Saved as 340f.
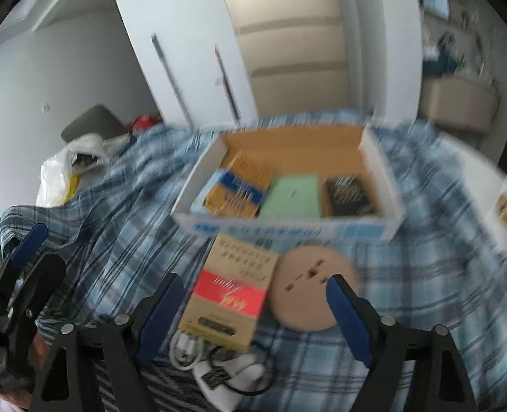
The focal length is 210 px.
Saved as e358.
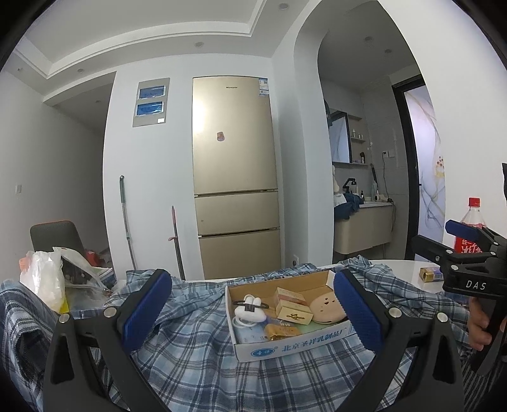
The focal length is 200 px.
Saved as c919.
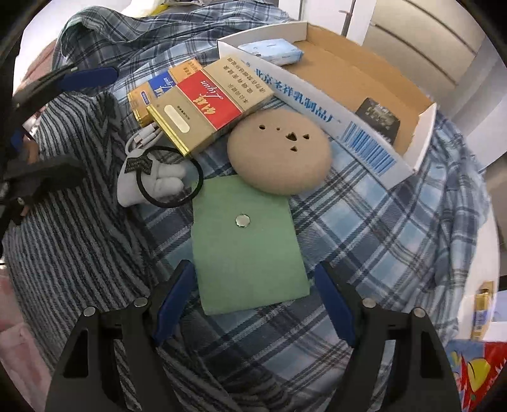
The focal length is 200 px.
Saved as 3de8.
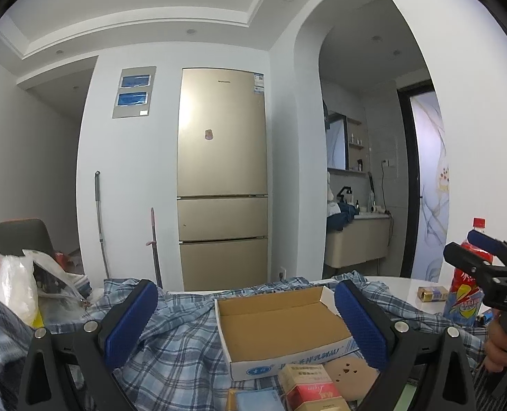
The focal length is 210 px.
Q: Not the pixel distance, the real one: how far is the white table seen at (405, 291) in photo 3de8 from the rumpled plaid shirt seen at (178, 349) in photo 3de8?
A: 56.1 cm
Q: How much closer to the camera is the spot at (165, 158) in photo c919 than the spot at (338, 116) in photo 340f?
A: 24.1 cm
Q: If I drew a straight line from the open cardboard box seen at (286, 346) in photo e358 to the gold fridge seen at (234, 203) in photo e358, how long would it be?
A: 100.6 cm
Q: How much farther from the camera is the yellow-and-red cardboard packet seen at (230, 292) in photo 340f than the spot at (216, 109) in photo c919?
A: 2.7 cm
